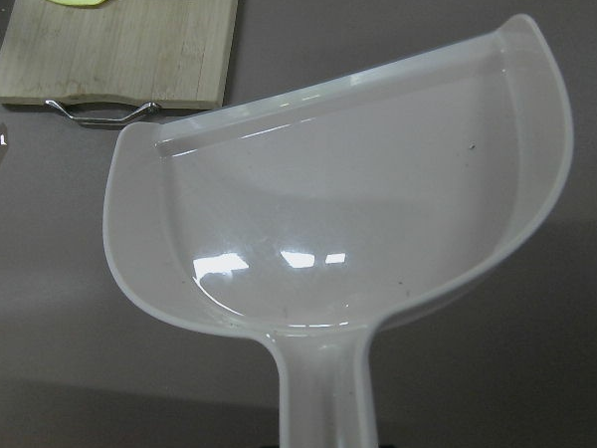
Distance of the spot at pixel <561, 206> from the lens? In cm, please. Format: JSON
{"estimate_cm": 37.6}

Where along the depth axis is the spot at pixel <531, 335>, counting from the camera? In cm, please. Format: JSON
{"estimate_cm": 35.5}

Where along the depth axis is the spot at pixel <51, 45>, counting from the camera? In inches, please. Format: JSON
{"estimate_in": 18.0}

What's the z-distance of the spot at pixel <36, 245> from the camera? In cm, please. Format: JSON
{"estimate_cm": 42.5}

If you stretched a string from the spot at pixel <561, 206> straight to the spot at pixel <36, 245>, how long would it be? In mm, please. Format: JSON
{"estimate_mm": 459}

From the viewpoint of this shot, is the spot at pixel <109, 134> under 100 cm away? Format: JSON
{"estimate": true}

